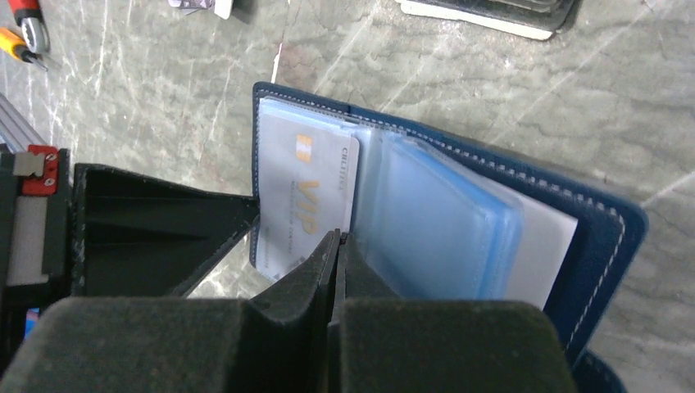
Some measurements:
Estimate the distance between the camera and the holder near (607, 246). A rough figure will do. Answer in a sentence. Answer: Seen from the camera, the holder near (607, 246) lies at a depth of 93 mm.
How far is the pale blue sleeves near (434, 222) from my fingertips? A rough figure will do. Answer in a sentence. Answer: The gap from the gripper tips to the pale blue sleeves near (434, 222) is around 47 mm.
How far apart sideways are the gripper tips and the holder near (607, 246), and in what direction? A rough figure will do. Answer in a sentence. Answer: Laterally, the holder near (607, 246) lies away from the gripper tips by 73 mm right.
